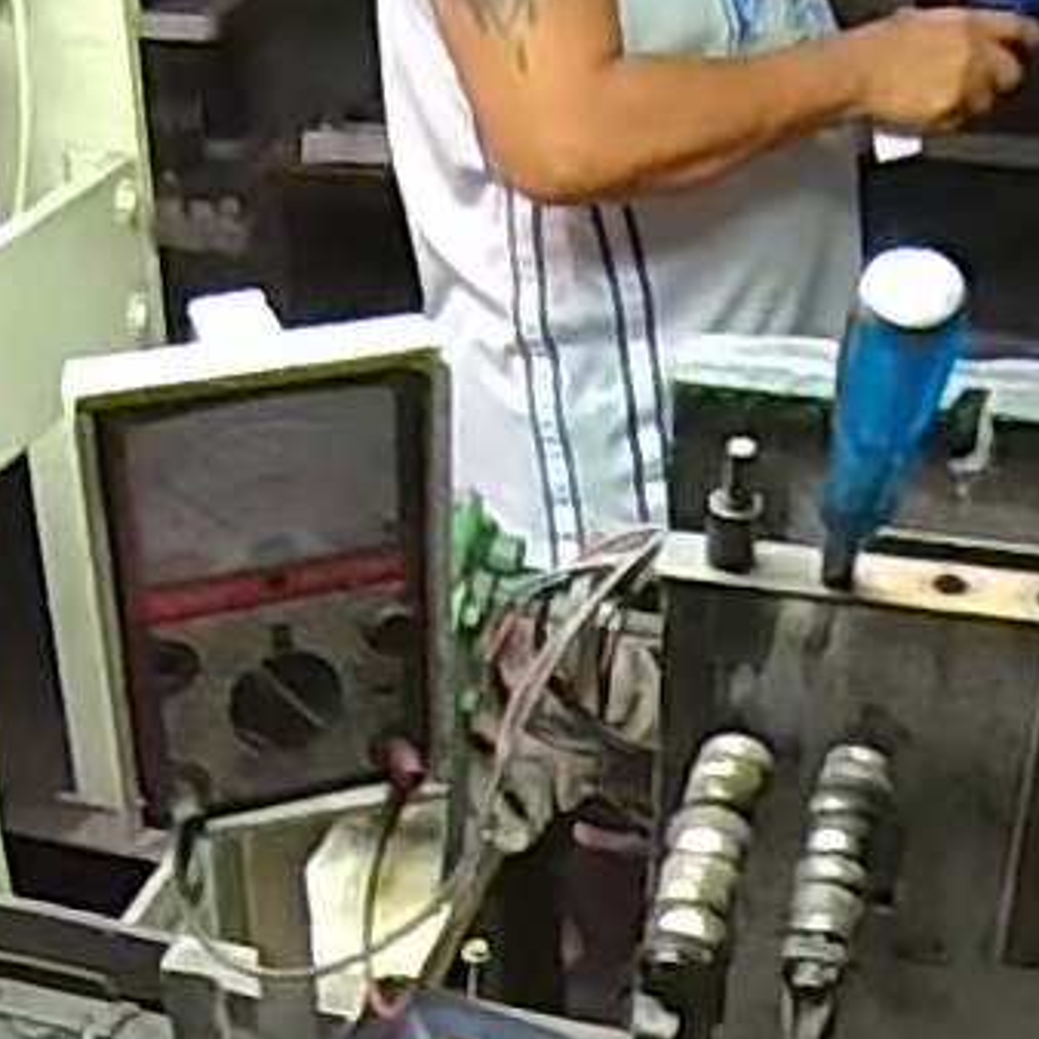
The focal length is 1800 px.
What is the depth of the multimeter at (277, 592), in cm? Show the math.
Edges: (247, 292), (247, 808)
True span ≈ 17.4 cm
Span in the image = 808 - 292 = 516 px
Depth = focal length × true span / span in the image = 1800 × 17.4 / 516 = 60.7 cm
